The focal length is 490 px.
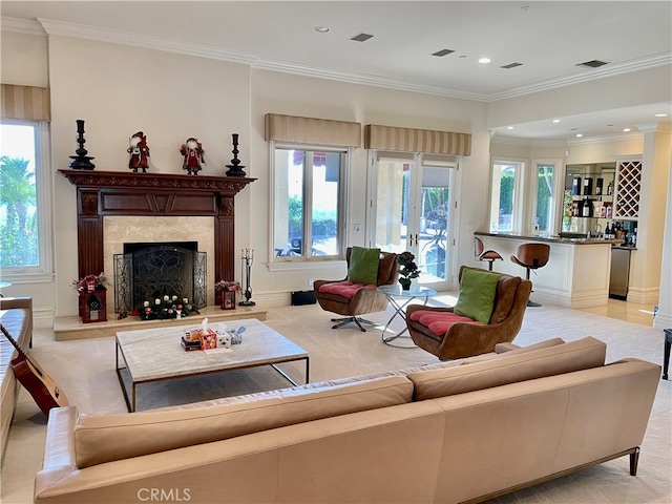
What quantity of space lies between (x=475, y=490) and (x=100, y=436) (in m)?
1.55

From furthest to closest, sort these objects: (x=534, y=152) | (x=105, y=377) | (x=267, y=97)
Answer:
1. (x=534, y=152)
2. (x=267, y=97)
3. (x=105, y=377)

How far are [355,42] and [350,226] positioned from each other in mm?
2566

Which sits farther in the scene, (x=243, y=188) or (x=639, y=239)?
(x=639, y=239)

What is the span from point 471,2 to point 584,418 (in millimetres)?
3521

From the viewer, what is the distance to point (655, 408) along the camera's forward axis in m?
3.58

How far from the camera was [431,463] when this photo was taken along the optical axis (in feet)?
6.49

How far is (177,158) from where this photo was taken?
19.0ft

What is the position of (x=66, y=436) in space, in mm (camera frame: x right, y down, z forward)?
(-964, 660, 1767)

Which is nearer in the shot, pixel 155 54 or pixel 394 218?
pixel 155 54

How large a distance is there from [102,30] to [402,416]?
523cm

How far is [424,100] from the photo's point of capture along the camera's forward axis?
7.54 metres

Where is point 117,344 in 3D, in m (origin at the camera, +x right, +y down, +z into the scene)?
(-1.77, 0.75, 4.00)

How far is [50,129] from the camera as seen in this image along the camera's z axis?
5.21 m

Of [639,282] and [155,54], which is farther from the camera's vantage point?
[639,282]

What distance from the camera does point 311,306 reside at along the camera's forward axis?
6746 mm

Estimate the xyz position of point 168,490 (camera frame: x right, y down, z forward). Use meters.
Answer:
(-0.51, 0.72, 1.49)

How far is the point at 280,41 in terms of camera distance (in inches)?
216

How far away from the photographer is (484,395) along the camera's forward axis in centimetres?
210

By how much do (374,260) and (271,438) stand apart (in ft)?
13.6

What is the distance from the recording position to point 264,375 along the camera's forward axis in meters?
4.06

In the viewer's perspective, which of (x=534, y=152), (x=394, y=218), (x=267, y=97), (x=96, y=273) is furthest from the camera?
(x=534, y=152)

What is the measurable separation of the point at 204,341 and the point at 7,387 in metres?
1.20
